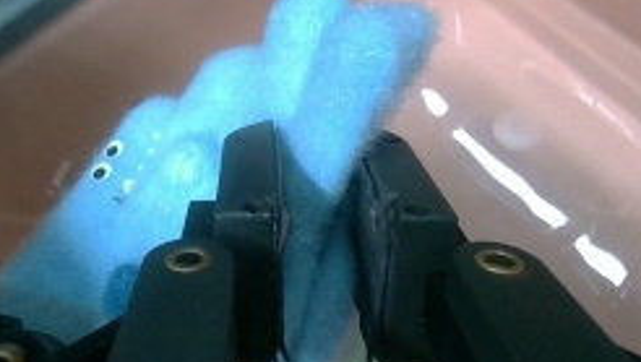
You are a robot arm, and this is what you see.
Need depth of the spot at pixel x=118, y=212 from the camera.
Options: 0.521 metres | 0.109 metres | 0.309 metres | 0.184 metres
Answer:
0.109 metres
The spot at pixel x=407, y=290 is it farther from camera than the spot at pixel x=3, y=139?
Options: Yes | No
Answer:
No
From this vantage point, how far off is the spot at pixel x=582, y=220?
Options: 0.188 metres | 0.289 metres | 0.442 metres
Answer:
0.188 metres
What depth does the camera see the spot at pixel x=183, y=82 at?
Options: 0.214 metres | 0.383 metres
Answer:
0.214 metres
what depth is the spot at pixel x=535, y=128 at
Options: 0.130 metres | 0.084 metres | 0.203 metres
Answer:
0.203 metres
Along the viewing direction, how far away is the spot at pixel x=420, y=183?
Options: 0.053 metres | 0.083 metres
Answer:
0.083 metres
